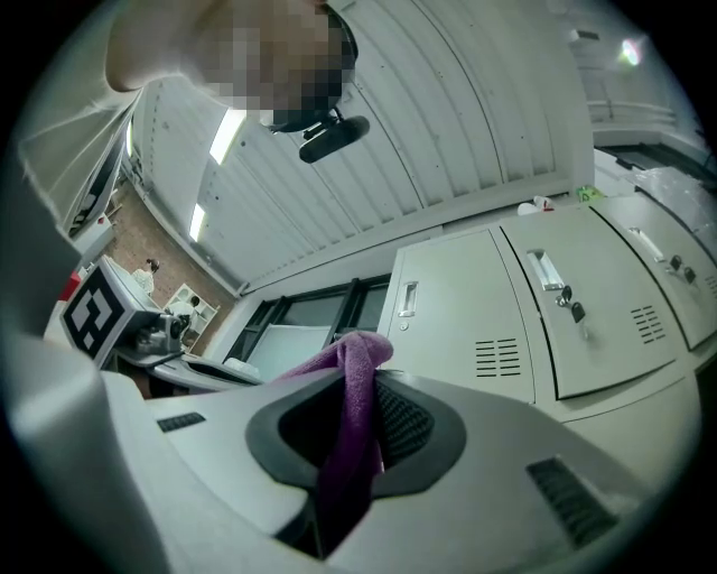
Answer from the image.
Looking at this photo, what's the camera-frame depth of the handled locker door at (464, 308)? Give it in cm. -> 29.4 centimetres
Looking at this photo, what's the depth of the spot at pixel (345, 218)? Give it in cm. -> 172.5 centimetres
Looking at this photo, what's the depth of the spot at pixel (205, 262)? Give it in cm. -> 293.7 centimetres
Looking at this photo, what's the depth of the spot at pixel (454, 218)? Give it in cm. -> 119.8 centimetres
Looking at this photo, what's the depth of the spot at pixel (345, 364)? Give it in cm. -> 9.6 centimetres
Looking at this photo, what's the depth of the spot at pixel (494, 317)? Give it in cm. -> 24.5 centimetres
